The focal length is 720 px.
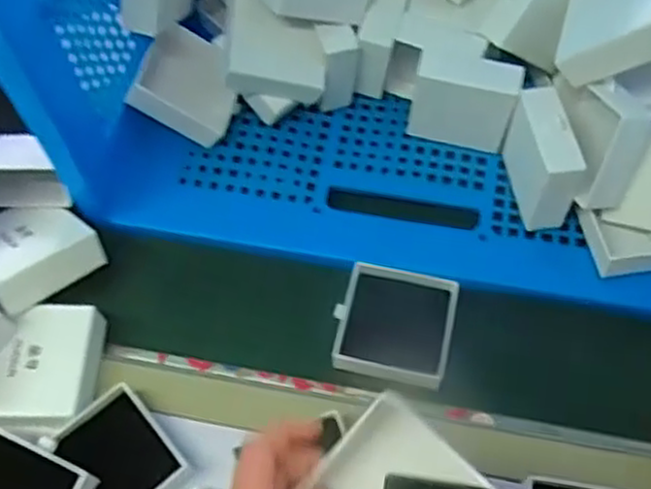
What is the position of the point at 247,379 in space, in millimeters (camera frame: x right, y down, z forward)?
(-67, 116, 617)

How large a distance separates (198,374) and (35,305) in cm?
14.7

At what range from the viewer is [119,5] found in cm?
61.8

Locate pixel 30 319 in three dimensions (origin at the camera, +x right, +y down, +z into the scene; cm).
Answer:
(-24.2, 6.2, 59.0)

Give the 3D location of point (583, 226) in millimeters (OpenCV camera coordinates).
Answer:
(226, -16, 628)

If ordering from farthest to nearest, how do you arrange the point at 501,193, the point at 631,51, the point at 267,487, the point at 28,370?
1. the point at 501,193
2. the point at 28,370
3. the point at 631,51
4. the point at 267,487

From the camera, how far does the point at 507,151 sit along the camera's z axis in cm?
66.6

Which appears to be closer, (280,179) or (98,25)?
(98,25)

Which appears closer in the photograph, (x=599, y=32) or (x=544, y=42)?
(x=599, y=32)

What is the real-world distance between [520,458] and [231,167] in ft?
1.19

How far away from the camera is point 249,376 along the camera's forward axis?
2.025 feet

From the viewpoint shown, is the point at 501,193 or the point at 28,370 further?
the point at 501,193

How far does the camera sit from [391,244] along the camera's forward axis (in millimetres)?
639

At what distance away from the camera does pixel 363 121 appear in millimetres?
709

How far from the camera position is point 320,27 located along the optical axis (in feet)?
2.11

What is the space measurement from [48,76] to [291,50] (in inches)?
8.51

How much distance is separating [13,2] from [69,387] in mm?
299

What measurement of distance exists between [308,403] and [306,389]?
11mm

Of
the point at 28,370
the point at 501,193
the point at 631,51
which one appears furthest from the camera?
the point at 501,193

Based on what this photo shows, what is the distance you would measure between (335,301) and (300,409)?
0.317 feet

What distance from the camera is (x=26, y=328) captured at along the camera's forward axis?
589 mm

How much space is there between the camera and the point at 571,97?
0.64 meters

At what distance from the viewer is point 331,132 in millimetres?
702
